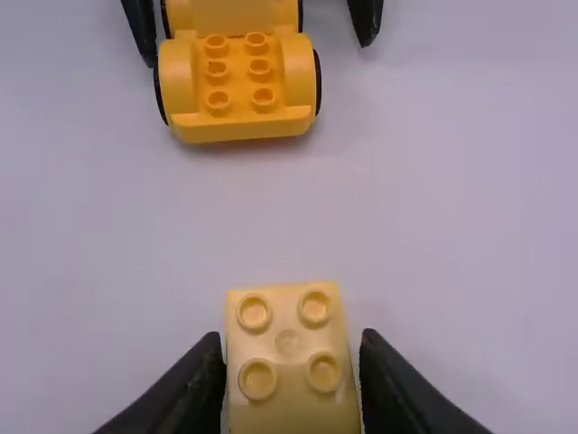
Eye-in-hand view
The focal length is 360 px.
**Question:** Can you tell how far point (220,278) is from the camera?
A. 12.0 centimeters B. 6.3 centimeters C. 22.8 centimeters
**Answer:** A. 12.0 centimeters

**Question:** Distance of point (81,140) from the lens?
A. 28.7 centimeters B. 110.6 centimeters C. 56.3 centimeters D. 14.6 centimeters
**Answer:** D. 14.6 centimeters

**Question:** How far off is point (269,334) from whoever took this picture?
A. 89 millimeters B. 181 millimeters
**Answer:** A. 89 millimeters

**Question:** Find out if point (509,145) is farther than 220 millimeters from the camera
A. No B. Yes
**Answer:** A. No

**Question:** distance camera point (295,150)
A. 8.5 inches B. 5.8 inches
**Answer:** B. 5.8 inches

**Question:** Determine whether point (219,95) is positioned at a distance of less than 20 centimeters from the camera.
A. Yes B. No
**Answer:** A. Yes

